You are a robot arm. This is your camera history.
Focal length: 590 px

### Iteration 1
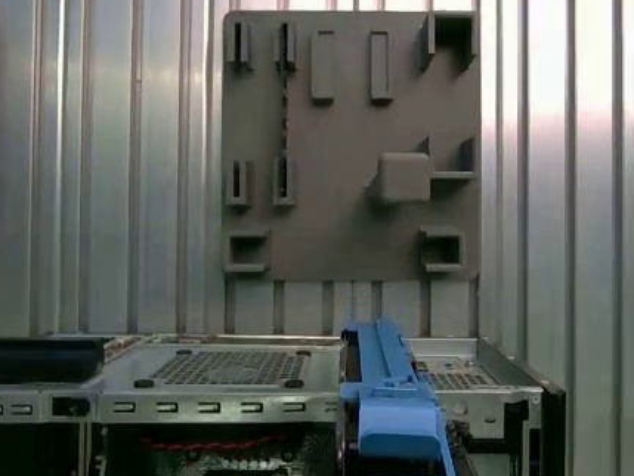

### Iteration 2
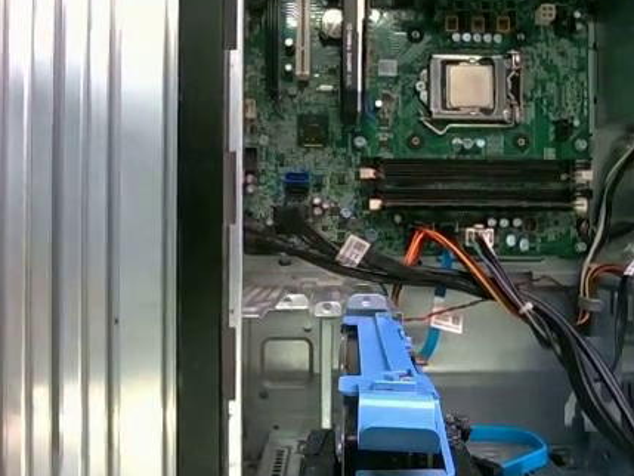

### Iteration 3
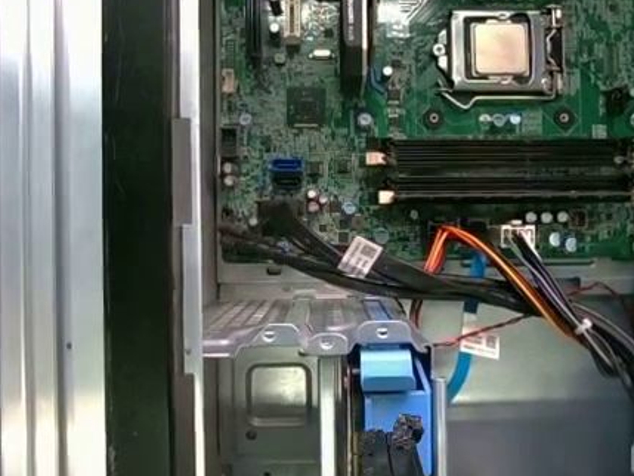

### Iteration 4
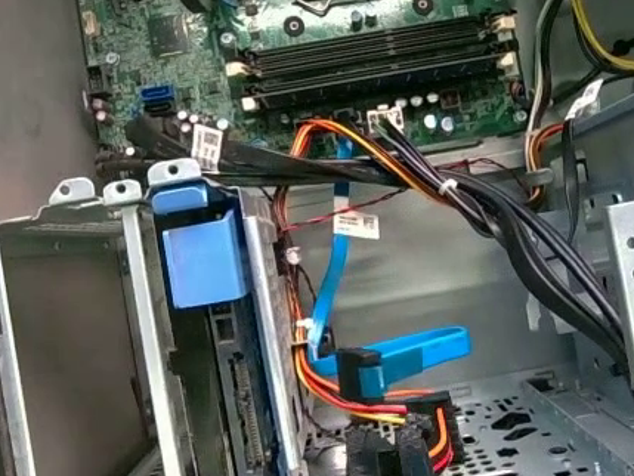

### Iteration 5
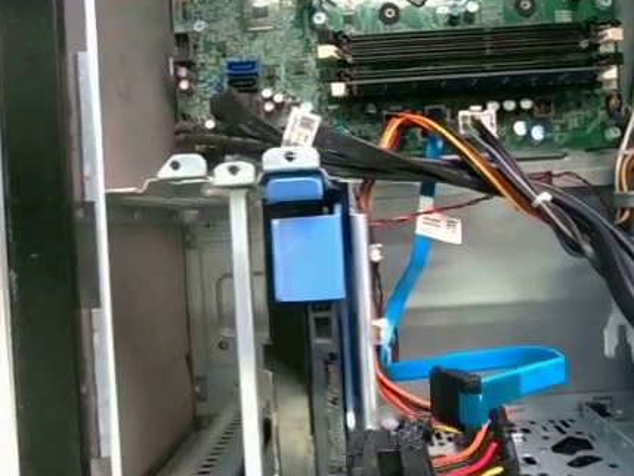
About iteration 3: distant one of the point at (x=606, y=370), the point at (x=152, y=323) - The point at (x=606, y=370)
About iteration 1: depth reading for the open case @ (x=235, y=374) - 34.5 centimetres
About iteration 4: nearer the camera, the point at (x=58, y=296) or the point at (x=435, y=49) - The point at (x=58, y=296)
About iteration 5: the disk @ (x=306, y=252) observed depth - 18.2 centimetres
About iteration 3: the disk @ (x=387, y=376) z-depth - 18.3 centimetres
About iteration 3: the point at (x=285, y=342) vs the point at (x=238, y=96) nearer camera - The point at (x=285, y=342)
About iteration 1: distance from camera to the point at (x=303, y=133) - 46.7 centimetres
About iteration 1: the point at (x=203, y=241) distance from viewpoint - 47.8 centimetres
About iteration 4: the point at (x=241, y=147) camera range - 26.3 centimetres
